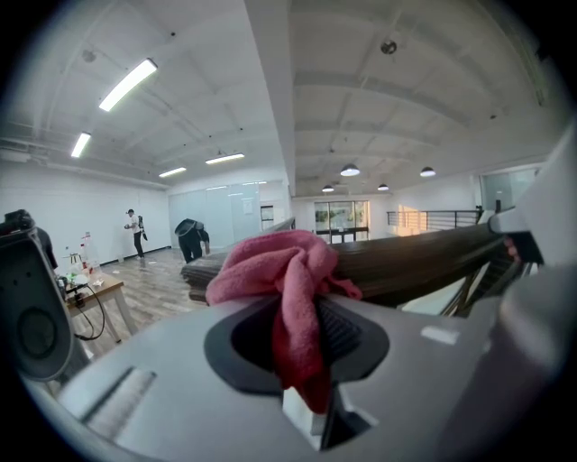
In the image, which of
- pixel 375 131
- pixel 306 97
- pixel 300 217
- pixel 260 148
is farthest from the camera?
pixel 300 217

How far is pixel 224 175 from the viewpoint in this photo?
15.176 ft

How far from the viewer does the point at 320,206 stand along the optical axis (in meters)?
7.529

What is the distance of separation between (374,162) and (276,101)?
6368mm

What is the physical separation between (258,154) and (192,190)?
2.891 metres

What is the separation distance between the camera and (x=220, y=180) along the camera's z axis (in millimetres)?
4610

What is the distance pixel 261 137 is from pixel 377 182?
654.8cm

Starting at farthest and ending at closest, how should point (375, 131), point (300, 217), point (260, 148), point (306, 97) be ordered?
point (300, 217) > point (260, 148) > point (375, 131) > point (306, 97)

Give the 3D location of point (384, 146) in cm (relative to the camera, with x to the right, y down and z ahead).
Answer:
(359.0, -289.7, 412.5)

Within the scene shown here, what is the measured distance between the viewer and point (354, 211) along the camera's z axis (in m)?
7.574

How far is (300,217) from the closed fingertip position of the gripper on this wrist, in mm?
7386

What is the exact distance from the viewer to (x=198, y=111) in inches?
89.23

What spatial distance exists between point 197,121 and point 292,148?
2847 millimetres

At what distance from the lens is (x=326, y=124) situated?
3322 millimetres

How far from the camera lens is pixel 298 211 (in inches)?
293.55

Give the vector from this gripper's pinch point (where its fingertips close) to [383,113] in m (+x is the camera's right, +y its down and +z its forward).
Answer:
(2.500, -2.993, 2.475)

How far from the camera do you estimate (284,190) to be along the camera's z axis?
4.508m

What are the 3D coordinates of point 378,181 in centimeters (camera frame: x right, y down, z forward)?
(499.7, -232.8, 671.3)

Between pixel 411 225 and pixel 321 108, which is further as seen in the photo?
pixel 411 225

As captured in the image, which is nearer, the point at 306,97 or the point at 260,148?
the point at 306,97

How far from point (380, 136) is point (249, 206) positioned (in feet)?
16.891

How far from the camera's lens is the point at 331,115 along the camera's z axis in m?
2.989

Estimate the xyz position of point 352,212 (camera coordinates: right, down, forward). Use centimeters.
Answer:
(365.7, -61.5, 754.3)

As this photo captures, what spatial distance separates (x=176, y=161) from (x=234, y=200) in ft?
9.513

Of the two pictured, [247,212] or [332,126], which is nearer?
[332,126]

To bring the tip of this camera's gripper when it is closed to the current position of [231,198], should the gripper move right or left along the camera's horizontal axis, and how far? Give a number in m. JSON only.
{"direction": "left", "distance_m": 2.096}
